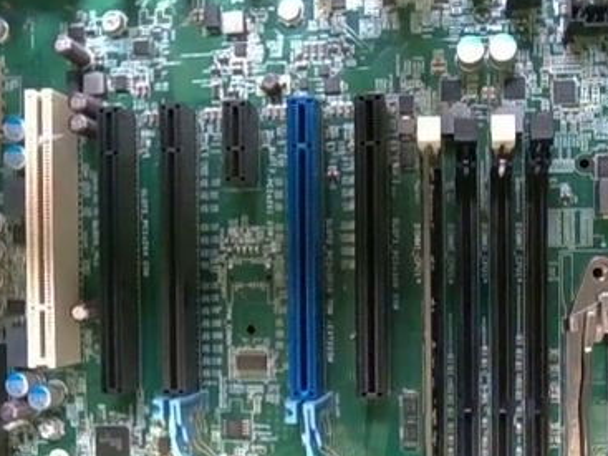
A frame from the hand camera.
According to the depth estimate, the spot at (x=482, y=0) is 200 mm from the camera.
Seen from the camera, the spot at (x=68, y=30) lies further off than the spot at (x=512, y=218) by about 41 mm.
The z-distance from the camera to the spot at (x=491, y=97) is 195 mm.
